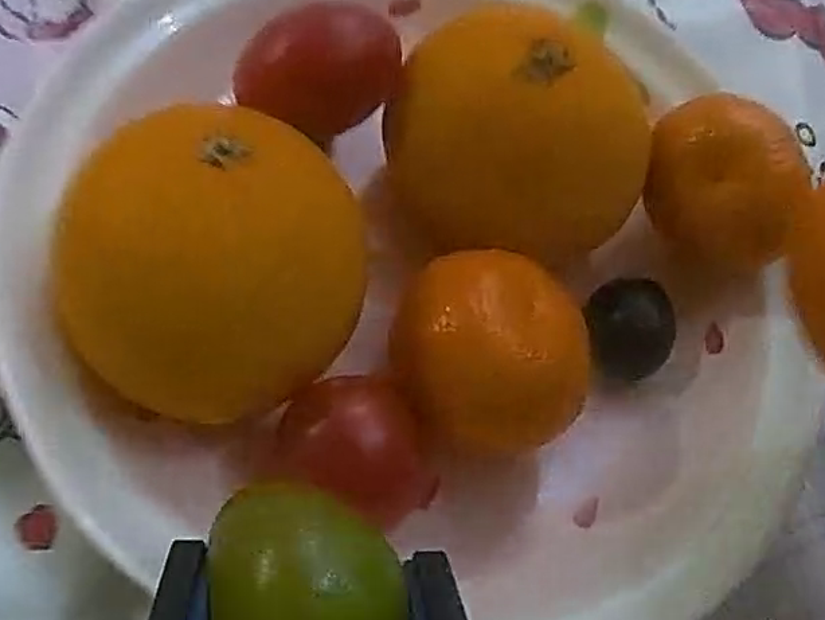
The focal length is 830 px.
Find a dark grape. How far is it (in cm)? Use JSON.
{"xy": [630, 330], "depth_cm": 18.5}
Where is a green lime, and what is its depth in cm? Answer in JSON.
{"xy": [308, 592], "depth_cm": 10.4}
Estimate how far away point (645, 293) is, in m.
0.186
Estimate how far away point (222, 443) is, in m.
0.171
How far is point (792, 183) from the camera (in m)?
0.166
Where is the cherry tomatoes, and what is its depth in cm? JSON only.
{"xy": [317, 67], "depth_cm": 17.0}
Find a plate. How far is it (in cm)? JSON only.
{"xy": [677, 578], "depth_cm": 15.4}
